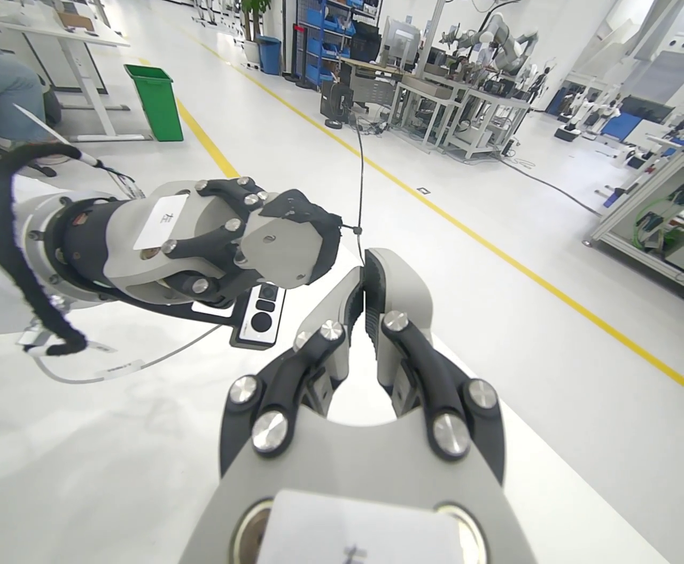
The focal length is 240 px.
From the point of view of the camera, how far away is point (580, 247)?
239.3cm

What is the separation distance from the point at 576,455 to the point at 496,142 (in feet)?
13.306

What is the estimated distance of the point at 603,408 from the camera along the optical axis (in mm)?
1242

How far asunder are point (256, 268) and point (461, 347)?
1.404m

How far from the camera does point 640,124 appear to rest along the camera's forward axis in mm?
4923

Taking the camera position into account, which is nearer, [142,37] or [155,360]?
[155,360]

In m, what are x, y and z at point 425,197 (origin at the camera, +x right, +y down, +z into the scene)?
(0.647, -0.674, 2.437)

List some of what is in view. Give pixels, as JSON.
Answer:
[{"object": "zip tie", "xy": [358, 230]}]

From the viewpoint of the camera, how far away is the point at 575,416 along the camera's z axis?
118.5 cm

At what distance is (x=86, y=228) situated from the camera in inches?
5.21

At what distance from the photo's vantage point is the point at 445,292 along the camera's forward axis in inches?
62.05

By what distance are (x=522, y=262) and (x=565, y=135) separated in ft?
17.473

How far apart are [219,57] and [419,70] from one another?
3.635 metres

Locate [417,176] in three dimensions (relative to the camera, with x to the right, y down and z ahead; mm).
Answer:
(645, -1020, 2779)

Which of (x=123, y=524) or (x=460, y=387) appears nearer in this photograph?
(x=460, y=387)

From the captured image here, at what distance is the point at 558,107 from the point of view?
5.436 meters

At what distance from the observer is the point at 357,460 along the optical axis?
54 millimetres

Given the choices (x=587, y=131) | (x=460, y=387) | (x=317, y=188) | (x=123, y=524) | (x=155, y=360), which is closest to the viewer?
(x=460, y=387)
